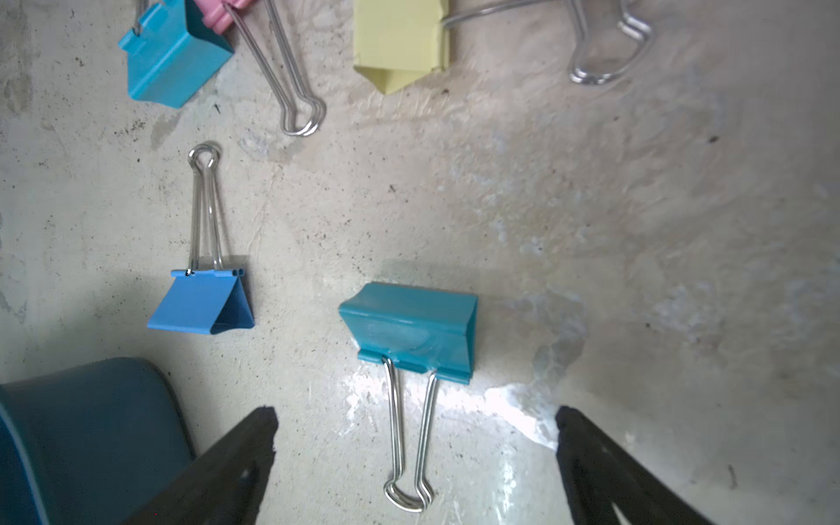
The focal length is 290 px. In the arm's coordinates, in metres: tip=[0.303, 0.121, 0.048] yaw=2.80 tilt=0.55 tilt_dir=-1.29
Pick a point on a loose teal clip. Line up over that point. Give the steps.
Loose teal clip: at (409, 325)
Spot straight below the gripper: (445, 382)
Offset right in the image ≈ -0.008 m
Offset up in the image ≈ 0.028 m
Image right, in the arm's axes = (cos(yaw), sin(yaw)) = (cos(2.80), sin(2.80)) = (-0.942, 0.335)
Image up, in the arm's axes = (-sin(yaw), cos(yaw)) = (-0.335, -0.942)
Move = offset right × image right + offset up × image up = -0.008 × (-0.942, 0.335) + 0.028 × (-0.335, -0.942) = (-0.002, -0.029) m
Goal = tip + move = (0.303, 0.121) + (-0.002, -0.029) = (0.301, 0.092) m
Length of the move = √((-0.002)² + (-0.029)²) = 0.029 m
Lined up to begin with (within 0.02 m)? 0.029 ≥ 0.02, so no
